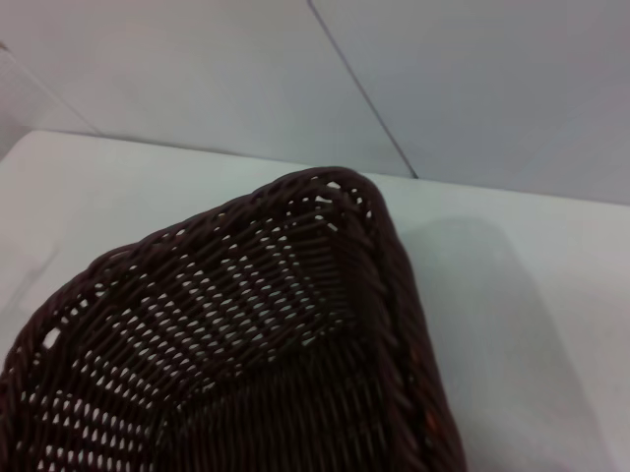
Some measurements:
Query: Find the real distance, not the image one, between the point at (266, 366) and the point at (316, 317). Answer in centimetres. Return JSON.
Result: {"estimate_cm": 5}
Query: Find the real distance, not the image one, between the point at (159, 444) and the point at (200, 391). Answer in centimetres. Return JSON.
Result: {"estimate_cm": 4}
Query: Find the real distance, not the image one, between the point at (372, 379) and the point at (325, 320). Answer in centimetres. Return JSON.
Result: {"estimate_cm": 5}
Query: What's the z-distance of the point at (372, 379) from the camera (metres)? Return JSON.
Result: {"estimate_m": 0.33}
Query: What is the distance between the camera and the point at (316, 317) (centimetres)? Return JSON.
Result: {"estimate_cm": 36}
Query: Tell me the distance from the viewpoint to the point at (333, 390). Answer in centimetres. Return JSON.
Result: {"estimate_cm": 34}
